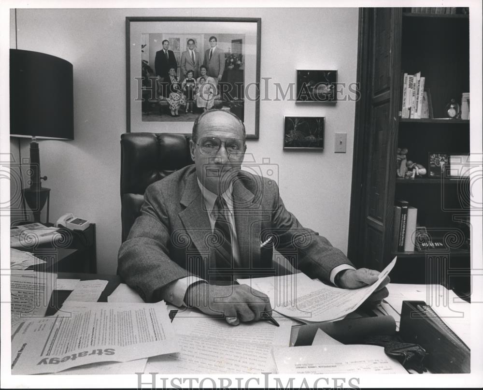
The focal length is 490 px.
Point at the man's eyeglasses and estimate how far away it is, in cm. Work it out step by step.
Position in the image: (216, 144)
Opposite edges: (196, 144), (245, 146)
Size in the image = sqrt((245 - 196)^2 + (146 - 144)^2) = 49 px
True size ≈ 13.2 cm
Distance from the camera = focal length * true size / size in the image = 490 * 13.2 / 49 = 132.0 cm
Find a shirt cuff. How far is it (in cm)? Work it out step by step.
Position in the image: (178, 290)
Opposite edges: (164, 300), (197, 276)
Size in the image = sqrt((197 - 164)^2 + (300 - 276)^2) = 41 px
True size ≈ 10.3 cm
Distance from the camera = focal length * true size / size in the image = 490 * 10.3 / 41 = 123.1 cm
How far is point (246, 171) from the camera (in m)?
1.324
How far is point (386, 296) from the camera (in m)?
1.300
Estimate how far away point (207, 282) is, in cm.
130.7
